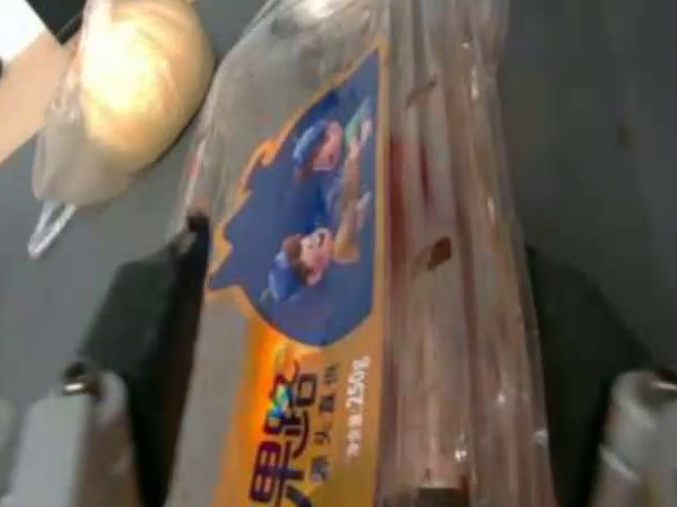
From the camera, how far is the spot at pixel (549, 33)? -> 172 millimetres
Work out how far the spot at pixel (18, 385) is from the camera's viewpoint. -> 262 millimetres
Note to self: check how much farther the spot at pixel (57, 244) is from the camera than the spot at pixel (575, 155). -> 165 millimetres
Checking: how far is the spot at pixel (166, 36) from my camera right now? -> 272 millimetres
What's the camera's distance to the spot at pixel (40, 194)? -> 293 millimetres
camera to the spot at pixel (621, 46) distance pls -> 155 millimetres
